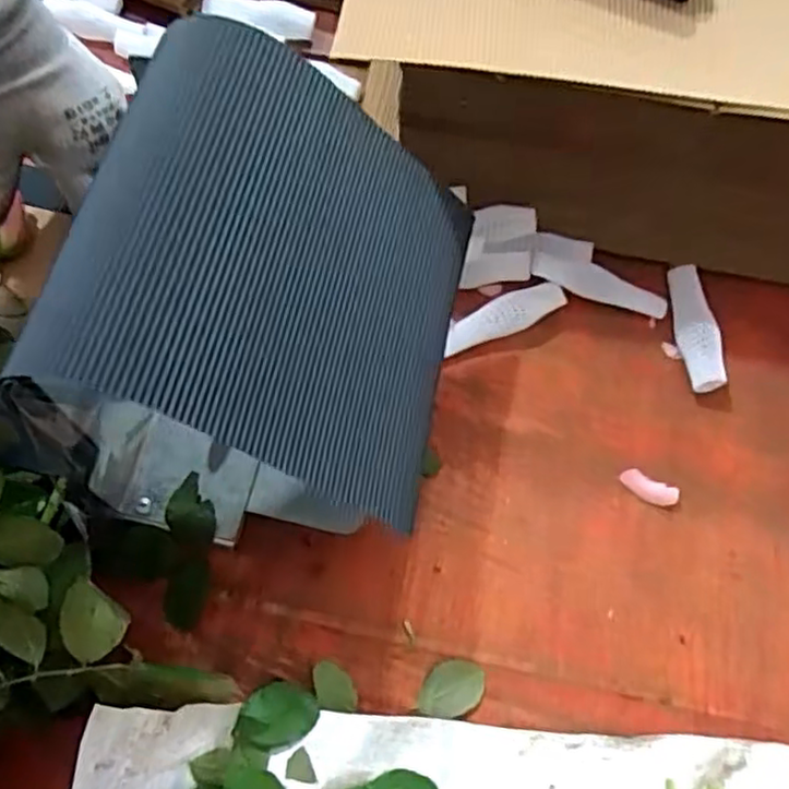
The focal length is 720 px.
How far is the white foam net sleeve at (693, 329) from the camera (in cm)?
50.3
